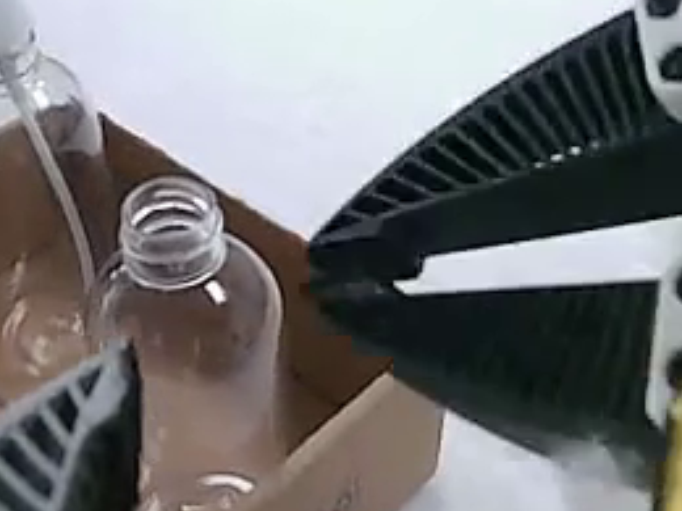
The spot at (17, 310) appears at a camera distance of 352 mm.
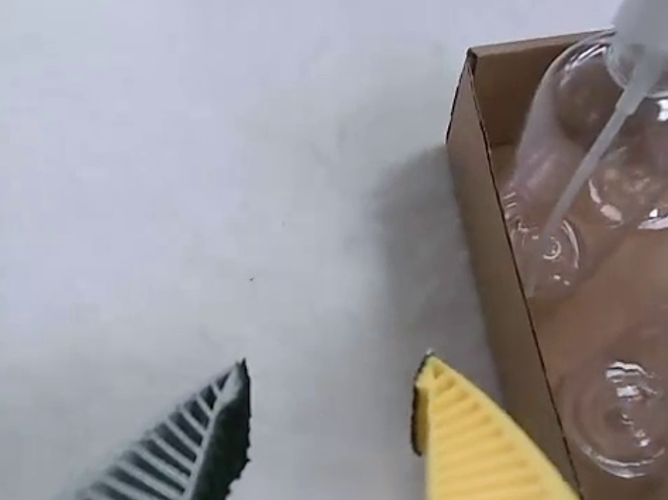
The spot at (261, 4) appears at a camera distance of 283 mm.
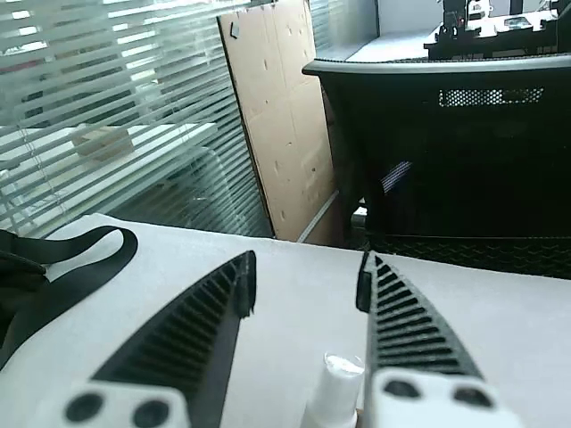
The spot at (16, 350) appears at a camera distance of 432 mm.
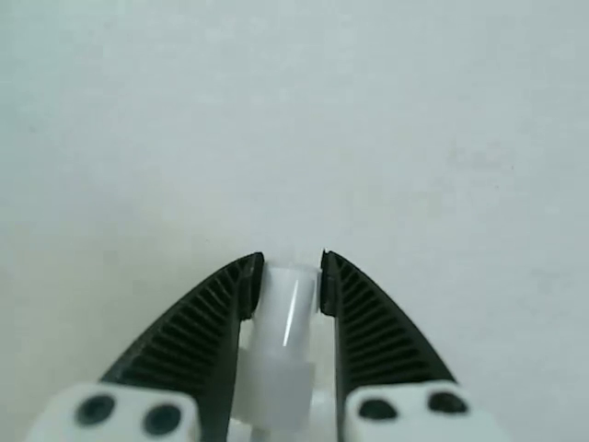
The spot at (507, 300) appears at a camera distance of 163 mm.
